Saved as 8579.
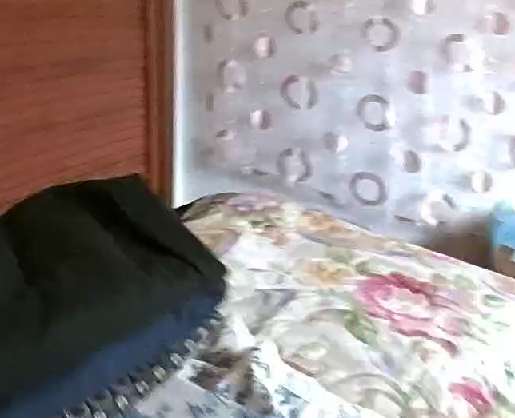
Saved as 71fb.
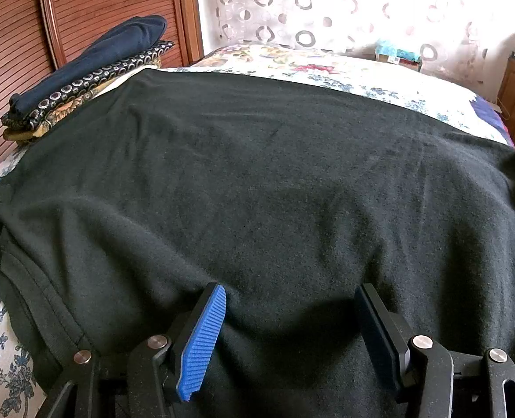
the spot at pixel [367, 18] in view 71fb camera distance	5 ft.
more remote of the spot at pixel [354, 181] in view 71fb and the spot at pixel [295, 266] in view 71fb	The spot at pixel [354, 181] in view 71fb.
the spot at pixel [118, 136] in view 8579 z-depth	4 ft.
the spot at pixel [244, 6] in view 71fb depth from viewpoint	5 ft.
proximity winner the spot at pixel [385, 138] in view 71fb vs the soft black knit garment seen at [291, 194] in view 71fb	The soft black knit garment seen at [291, 194] in view 71fb.
